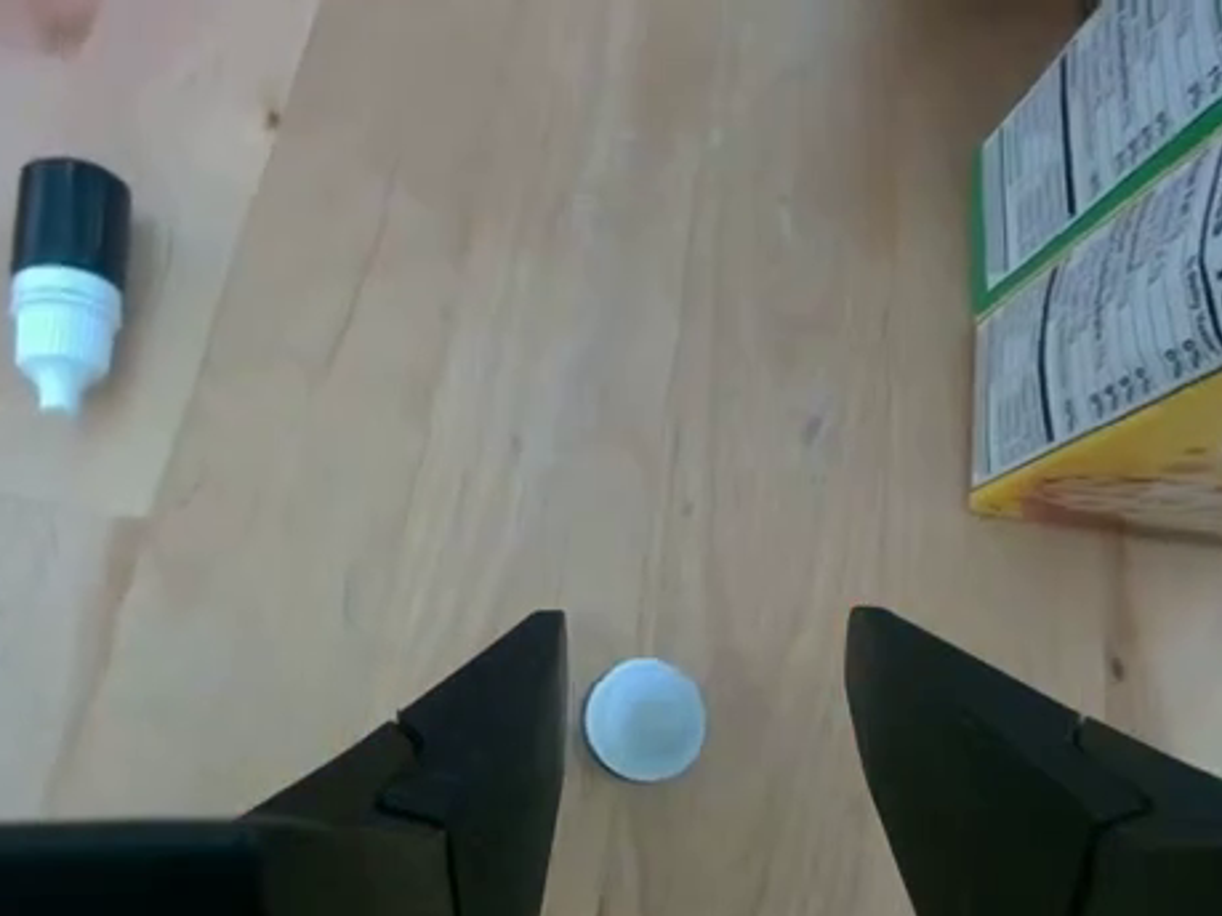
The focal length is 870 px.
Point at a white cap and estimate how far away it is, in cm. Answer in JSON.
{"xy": [648, 720], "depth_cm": 12.4}
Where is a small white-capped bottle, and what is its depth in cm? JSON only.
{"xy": [73, 195], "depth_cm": 16.0}
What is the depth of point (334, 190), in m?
0.184
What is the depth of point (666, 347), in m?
0.182
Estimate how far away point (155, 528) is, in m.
0.159
